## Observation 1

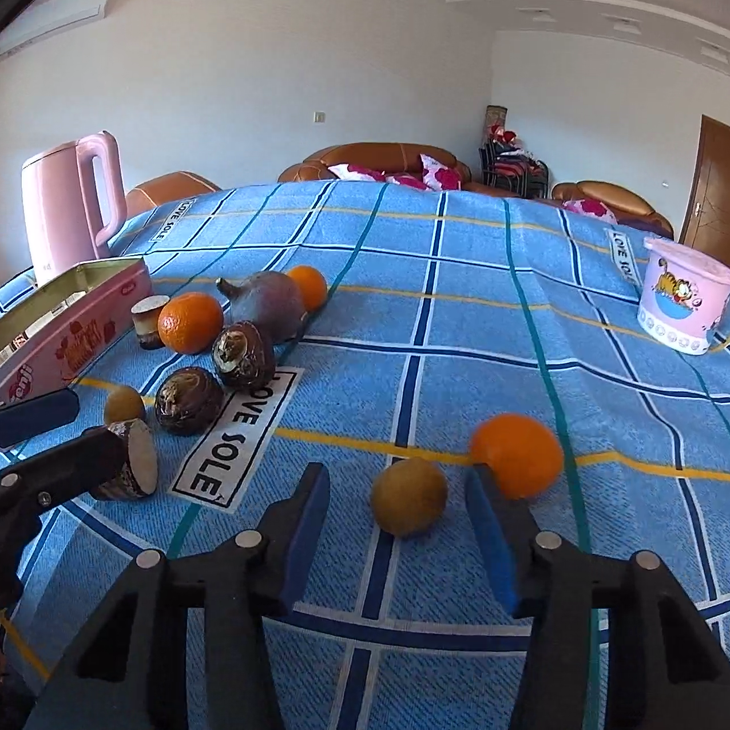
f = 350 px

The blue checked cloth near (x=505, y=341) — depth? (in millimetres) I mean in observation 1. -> 221 mm
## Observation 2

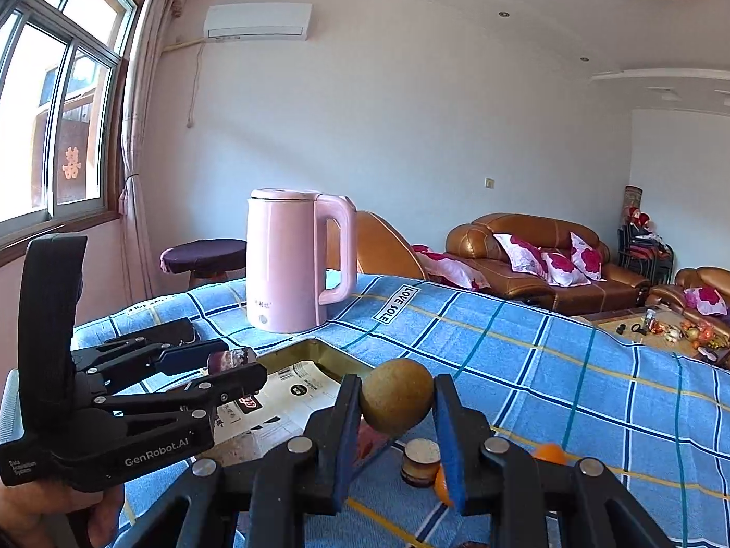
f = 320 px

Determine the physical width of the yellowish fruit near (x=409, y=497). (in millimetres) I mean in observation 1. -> 28 mm
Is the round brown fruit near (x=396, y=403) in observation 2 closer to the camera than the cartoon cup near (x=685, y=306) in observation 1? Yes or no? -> yes
